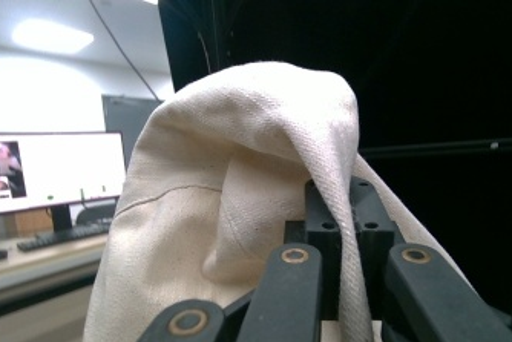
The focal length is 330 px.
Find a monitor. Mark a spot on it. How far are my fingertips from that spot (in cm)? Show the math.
Where the fingertips would meet: at (332, 203), depth ≈ 11.2 cm
Monitor: at (54, 171), depth ≈ 163.7 cm
Ahead = object depth - fingertip depth = 163.7 - 11.2 = 152.5 cm
Right of the fingertips ≈ -123.5 cm
Down from the fingertips ≈ -6.8 cm
Straight-line distance = √(ahead² + right² + down²) = √(152.5² + (-123.5)² + (-6.8)²) = 196.4 cm
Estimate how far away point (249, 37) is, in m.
1.192
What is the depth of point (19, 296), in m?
0.994
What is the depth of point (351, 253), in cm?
8.3
